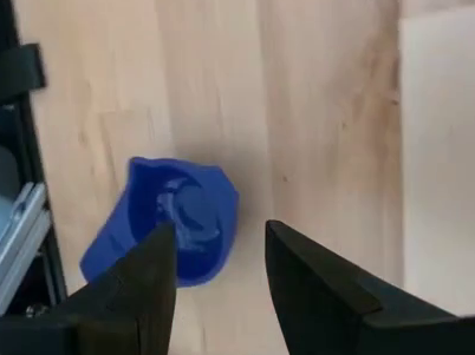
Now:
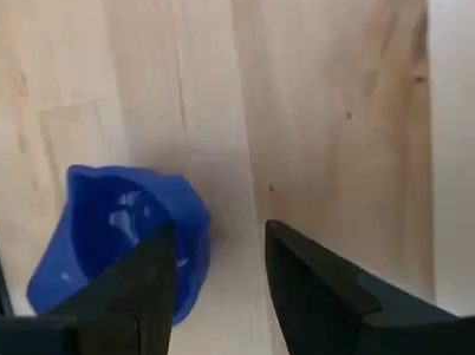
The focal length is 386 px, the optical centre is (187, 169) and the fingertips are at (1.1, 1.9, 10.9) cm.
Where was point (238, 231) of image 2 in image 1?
[258, 211]
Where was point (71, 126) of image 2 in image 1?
[126, 126]
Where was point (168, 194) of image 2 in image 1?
[207, 180]
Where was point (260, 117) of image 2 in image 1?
[278, 124]
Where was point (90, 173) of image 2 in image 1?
[149, 164]
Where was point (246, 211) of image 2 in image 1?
[266, 196]
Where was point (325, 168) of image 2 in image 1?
[325, 164]
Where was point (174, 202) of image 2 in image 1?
[211, 187]
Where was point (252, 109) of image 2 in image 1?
[272, 117]
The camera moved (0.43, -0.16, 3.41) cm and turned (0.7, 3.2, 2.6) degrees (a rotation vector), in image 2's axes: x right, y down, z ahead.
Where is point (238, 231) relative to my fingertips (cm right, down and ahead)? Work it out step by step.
Match in image 1: (258, 211)
Lens distortion: small
Corrected for the turn = (258, 211) rotated by (-0.7, -3.2, -2.6) degrees = (238, 213)
Parallax in y = 213 − 231 = -18 px
Pixels from centre = 213 − 169 = 44 px
Depth = (focal length × move down − pixels from centre × move ahead) / parallax = (386 × (-0.16) − 44 × 3.41) / (-18) = (-61.76 − 150.04) / (-18) = -211.8 / (-18) = 11.8 cm
Right of the camera = (x − centre x) × depth / focal length = (238 − 187) × 11.8 / 386 = 1.6 cm
Down from the camera = (y − centre y) × depth / focal length = (231 − 169) × 11.8 / 386 = 1.9 cm
Offset = (right, down, depth) − fingertips = (1.6, 1.9, 11.8) − (1.1, 1.9, 10.9) = (0.5, 0.0, 0.9) cm
Is that point where the fingertips would close? maybe
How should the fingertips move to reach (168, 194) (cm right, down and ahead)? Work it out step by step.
Match in image 1: (207, 180)
Lens distortion: small
Corrected for the turn = (207, 180) rotated by (-0.7, -3.2, -2.6) degrees = (186, 184)
Parallax in x = 186 − 168 = 18 px
Pixels from centre = 186 − 187 = -1 px
Depth = (focal length × move right − pixels from centre × move ahead) / parallax = (386 × 0.43 − (-1) × 3.41) / 18 = (165.98 − (-3.41)) / 18 = 169.39 / 18 = 9.4 cm
Right of the camera = (x − centre x) × depth / focal length = (168 − 187) × 9.4 / 386 = -0.5 cm
Down from the camera = (y − centre y) × depth / focal length = (194 − 169) × 9.4 / 386 = 0.6 cm
Offset = (right, down, depth) − fingertips = (-0.5, 0.6, 9.4) − (1.1, 1.9, 10.9) = (-1.6, -1.3, -1.5) cm
Is that point where the fingertips would close? maybe
